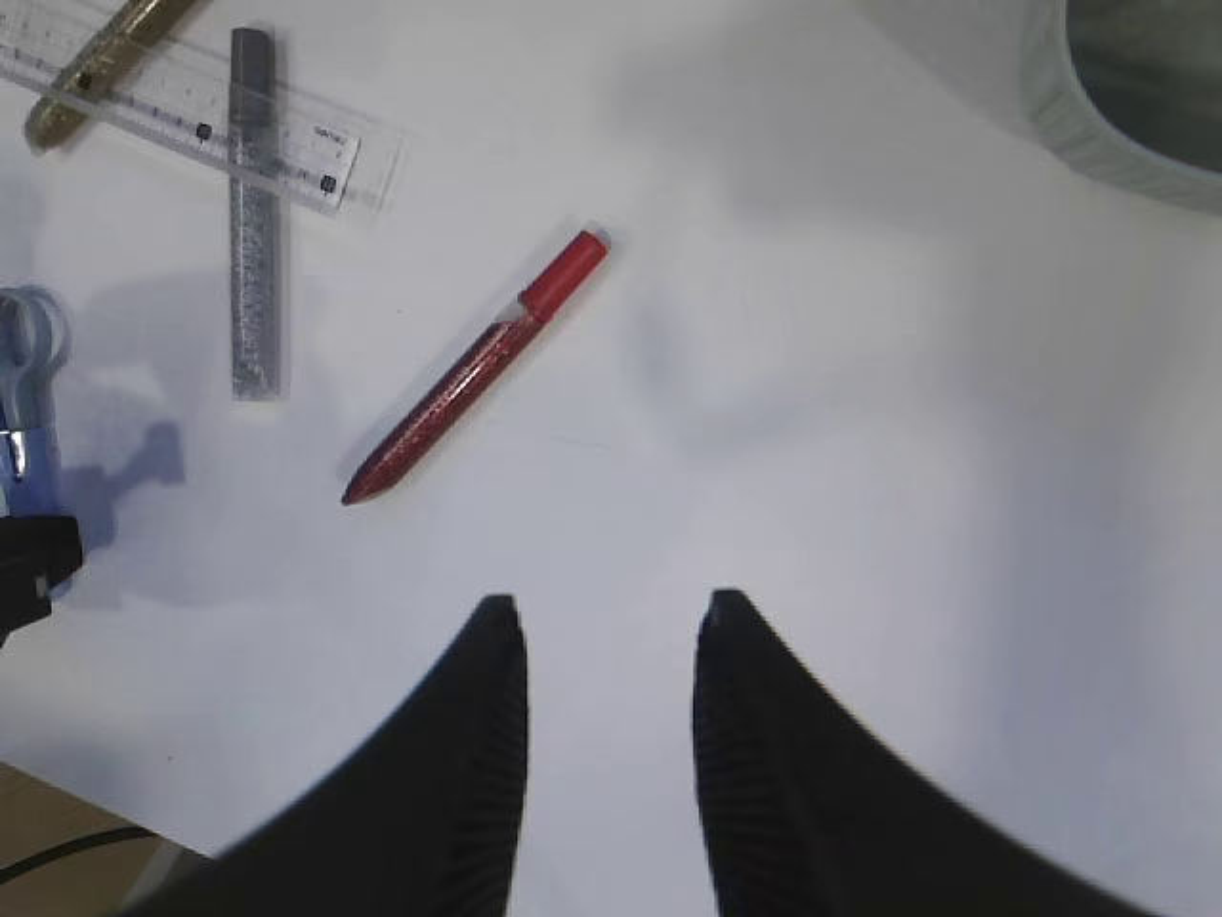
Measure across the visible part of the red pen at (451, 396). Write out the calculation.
Actual size ≈ 13.1 cm
Edge pixels: (348, 504), (602, 239)
Size in the image = √((602 − 348)² + (504 − 239)²) = 367 px
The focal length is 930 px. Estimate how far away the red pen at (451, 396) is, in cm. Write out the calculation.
Depth = focal length × actual size ÷ size in the image = 930 × 13.1 ÷ 367 = 33.2 cm
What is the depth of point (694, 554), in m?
0.326
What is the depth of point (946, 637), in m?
0.312
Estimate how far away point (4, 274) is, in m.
0.371
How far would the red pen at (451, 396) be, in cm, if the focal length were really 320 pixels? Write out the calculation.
Depth = focal length × actual size ÷ size in the image = 320 × 13.1 ÷ 367 = 11.4 cm
